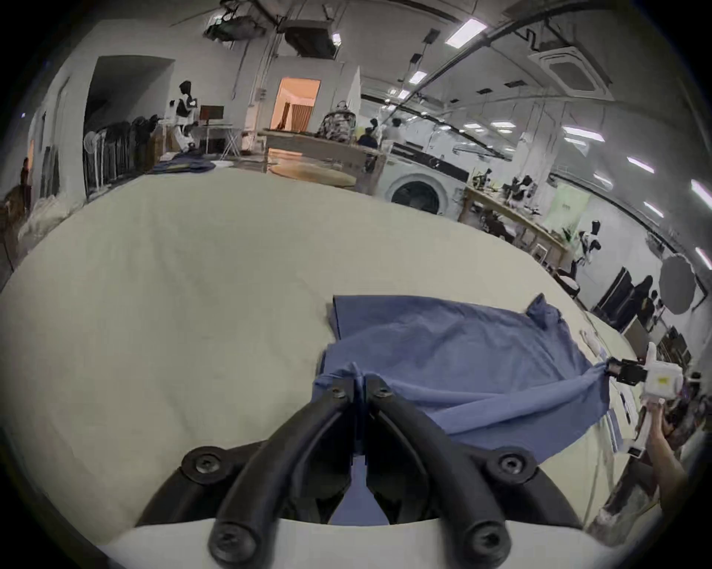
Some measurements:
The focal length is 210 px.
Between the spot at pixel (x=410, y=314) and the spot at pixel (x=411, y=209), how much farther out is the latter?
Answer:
About 22.7 inches
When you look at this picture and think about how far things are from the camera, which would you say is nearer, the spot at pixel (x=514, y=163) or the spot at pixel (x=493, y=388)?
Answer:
The spot at pixel (x=493, y=388)
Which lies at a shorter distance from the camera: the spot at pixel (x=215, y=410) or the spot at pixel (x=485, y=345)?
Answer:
The spot at pixel (x=215, y=410)
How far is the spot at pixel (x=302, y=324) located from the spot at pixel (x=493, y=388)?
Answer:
About 10.5 inches
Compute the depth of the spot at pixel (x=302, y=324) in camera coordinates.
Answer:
About 9.5 inches
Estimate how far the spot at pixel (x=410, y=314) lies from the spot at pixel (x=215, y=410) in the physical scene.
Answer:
About 10.1 inches
